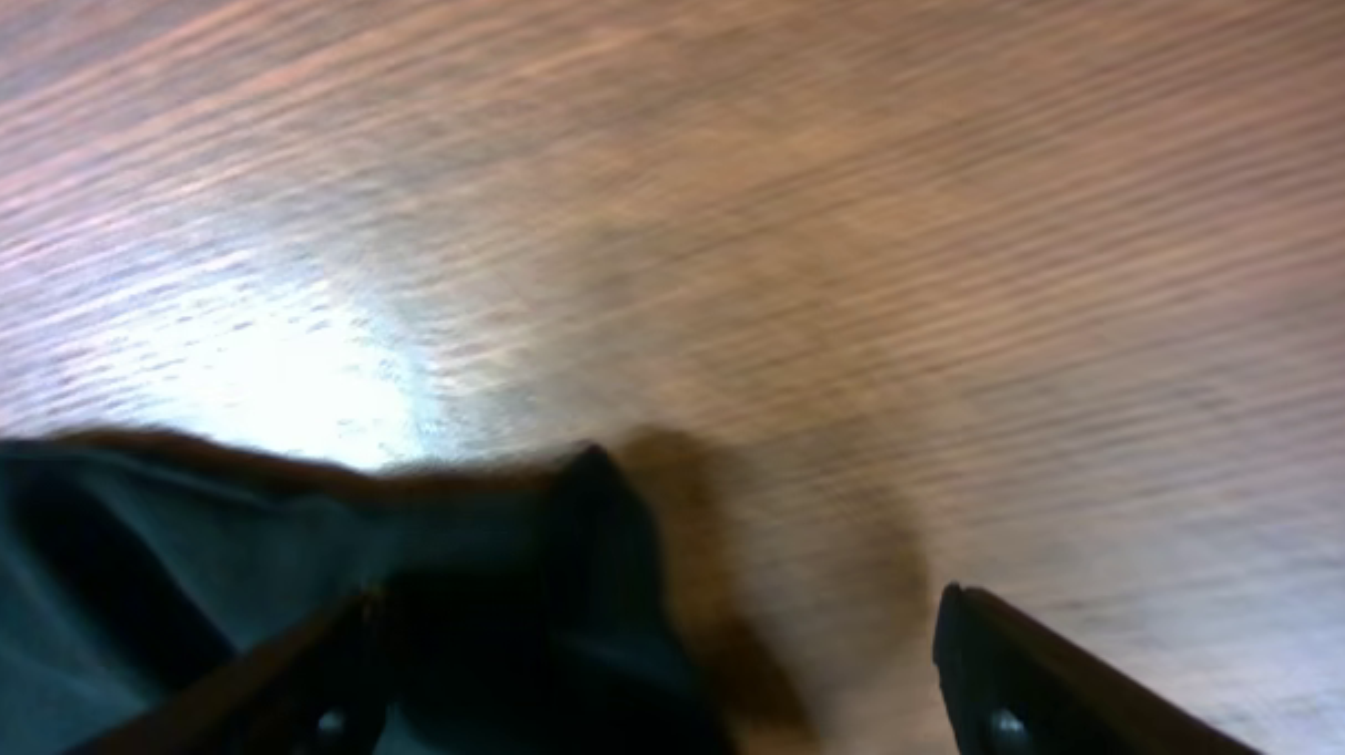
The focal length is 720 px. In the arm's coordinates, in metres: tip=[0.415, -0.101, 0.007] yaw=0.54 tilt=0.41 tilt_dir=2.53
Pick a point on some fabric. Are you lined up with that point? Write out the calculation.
Fabric: pixel (149, 563)
Where the gripper would land: (688, 575)
Offset right in the image: about -0.101 m
Offset up in the image: about -0.007 m
Image right, in the arm's axes = (cos(yaw), sin(yaw)) = (cos(0.54), sin(0.54)) = (0.858, 0.514)
Image up, in the arm's axes = (-sin(yaw), cos(yaw)) = (-0.514, 0.858)
Move = offset right * image right + offset up * image up = -0.101 * (0.858, 0.514) + (-0.007) * (-0.514, 0.858) = (-0.083, -0.058) m
Goal = tip + move = (0.415, -0.101) + (-0.083, -0.058) = (0.332, -0.159) m
Length of the move = sqrt((-0.083)^2 + (-0.058)^2) = 0.101 m
Lined up (within 0.02 m)? 0.101 >= 0.02, so no
